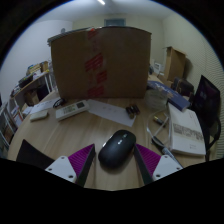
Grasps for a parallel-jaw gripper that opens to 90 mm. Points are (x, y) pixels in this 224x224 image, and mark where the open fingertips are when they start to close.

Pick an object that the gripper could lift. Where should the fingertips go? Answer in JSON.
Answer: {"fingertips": [[121, 112], [141, 108]]}

